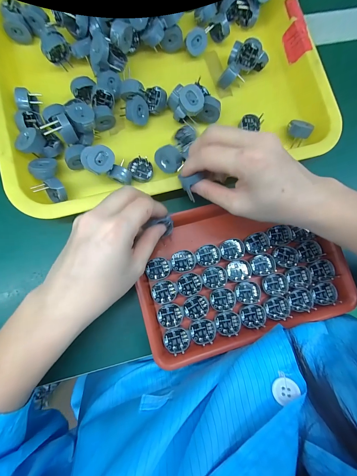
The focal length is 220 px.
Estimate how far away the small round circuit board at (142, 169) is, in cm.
26.6
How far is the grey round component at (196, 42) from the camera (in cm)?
28.4
